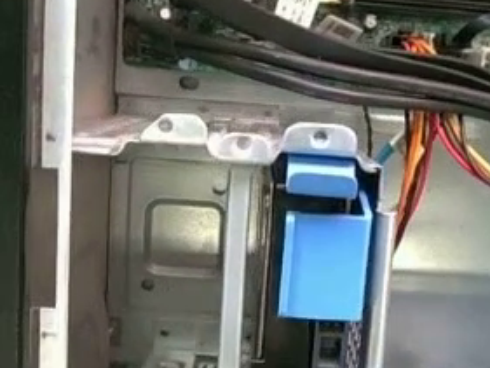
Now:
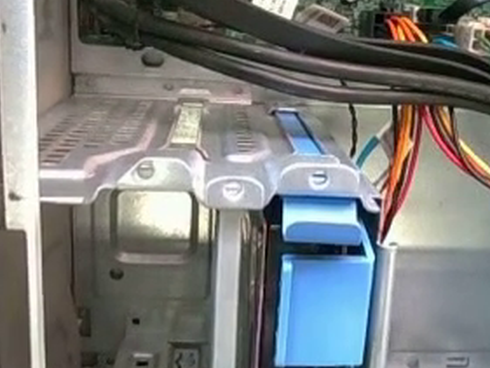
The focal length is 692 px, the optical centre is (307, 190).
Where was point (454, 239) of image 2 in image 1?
[474, 263]
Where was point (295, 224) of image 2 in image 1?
[297, 174]
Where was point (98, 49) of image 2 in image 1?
[140, 71]
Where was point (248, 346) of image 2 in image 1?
[254, 298]
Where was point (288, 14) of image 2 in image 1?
[306, 23]
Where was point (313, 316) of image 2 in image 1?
[313, 269]
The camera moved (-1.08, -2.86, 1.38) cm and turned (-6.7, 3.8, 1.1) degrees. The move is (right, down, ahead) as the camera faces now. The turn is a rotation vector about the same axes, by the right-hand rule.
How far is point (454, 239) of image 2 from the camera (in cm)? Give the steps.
In image 1: (474, 263)
Lens distortion: small
With the camera's turn undone = (474, 263) rotated by (6.7, -3.8, -1.1) degrees = (426, 179)
Parallax in y = 179 - 239 = -60 px
Pixels from centre = 179 - 190 = -11 px
Depth = (focal length · move down - pixels from centre · move ahead) / parallax = (692 · (-2.86) - (-11) · 1.38) / (-60) = (-1979.12 - (-15.18)) / (-60) = -1963.94 / (-60) = 32.7 cm
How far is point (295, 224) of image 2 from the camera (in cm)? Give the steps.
In image 1: (297, 174)
Lens distortion: small
With the camera's turn undone = (297, 174) rotated by (6.7, -3.8, -1.1) degrees = (250, 93)
Parallax in y = 93 - 224 = -131 px
Pixels from centre = 93 - 190 = -97 px
Depth = (focal length · move down - pixels from centre · move ahead) / parallax = (692 · (-2.86) - (-97) · 1.38) / (-131) = (-1979.12 - (-133.86)) / (-131) = -1845.26 / (-131) = 14.1 cm
